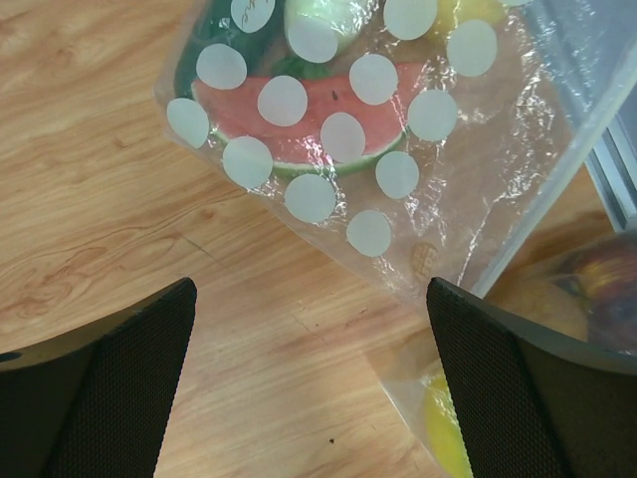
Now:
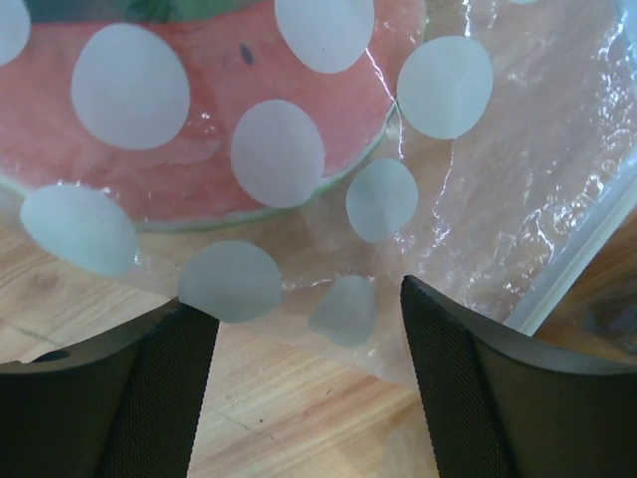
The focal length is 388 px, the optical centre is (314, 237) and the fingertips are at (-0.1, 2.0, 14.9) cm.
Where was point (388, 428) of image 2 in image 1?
[402, 346]
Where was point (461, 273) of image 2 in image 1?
[450, 231]
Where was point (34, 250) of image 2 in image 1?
[206, 194]
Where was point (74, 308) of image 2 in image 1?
[219, 232]
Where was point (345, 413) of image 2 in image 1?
[374, 329]
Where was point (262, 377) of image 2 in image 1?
[321, 293]
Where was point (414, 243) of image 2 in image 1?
[418, 204]
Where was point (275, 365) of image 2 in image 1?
[330, 286]
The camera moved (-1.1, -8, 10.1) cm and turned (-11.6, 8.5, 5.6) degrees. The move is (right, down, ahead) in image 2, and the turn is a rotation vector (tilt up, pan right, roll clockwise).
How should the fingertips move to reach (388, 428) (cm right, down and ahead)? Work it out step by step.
In image 1: (402, 346)
Lens distortion: small
With the camera's turn undone = (402, 346) rotated by (11.6, -8.5, -5.6) degrees = (347, 257)
Shift in y = 257 − 428 = -171 px
Pixels from centre = 257 − 237 = 20 px
Depth = (focal length × move down − pixels from centre × move ahead) ÷ shift = (388 × (-8) − 20 × 10.1) ÷ (-171) = (-3104 − 202) ÷ (-171) = -3306 ÷ (-171) = 19.3 cm
Right of the camera ≈ 3.8 cm
Down from the camera ≈ 9.6 cm
From the fingertips = (right, down, depth) − fingertips = (3.8, 9.6, 19.3) − (-0.1, 2.0, 14.9) = (3.9, 7.6, 4.4) cm
Would the fingertips close on that exact spot? no
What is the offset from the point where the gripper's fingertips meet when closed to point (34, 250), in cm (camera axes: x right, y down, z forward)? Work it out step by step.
In image 1: (206, 194)
Lens distortion: small
With the camera's turn undone = (206, 194) rotated by (11.6, -8.5, -5.6) degrees = (126, 122)
Shift in y = 122 − 250 = -128 px
Pixels from centre = 122 − 237 = -115 px
Depth = (focal length × move down − pixels from centre × move ahead) ÷ shift = (388 × (-8) − (-115) × 10.1) ÷ (-128) = (-3104 − (-1161.5)) ÷ (-128) = -1942.5 ÷ (-128) = 15.2 cm
Right of the camera ≈ -11.2 cm
Down from the camera ≈ 0.5 cm
From the fingertips = (right, down, depth) − fingertips = (-11.2, 0.5, 15.2) − (-0.1, 2.0, 14.9) = (-11.1, -1.5, 0.3) cm
Would the fingertips close on that exact spot? no
